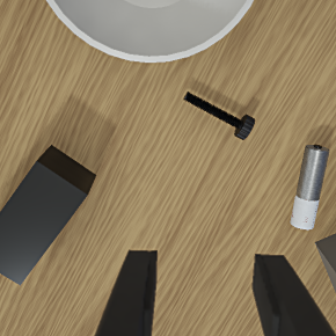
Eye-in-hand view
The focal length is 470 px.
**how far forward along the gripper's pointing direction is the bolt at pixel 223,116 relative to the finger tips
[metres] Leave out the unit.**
0.128

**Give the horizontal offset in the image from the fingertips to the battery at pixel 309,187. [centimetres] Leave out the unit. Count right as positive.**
6.8

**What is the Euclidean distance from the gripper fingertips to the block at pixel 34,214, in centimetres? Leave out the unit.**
13.3

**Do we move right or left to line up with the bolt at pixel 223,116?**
right

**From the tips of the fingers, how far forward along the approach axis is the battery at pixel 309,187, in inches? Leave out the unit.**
4.9

